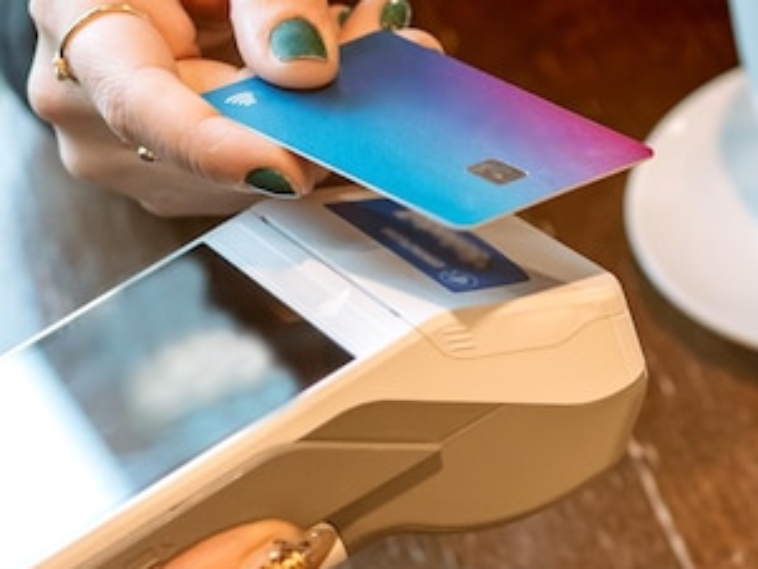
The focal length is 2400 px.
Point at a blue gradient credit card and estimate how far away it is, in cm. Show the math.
Position in the image: (431, 132)
Endpoints: (210, 91), (638, 162)
Span in pixels = sqrt((638 - 210)**2 + (162 - 91)**2) = 434 px
Real span ~ 8.5 cm
Depth = focal length * real span / span in pixels = 2400 * 8.5 / 434 = 47.0 cm
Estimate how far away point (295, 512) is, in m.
0.473
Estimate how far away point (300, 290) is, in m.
0.491
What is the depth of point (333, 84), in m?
0.503
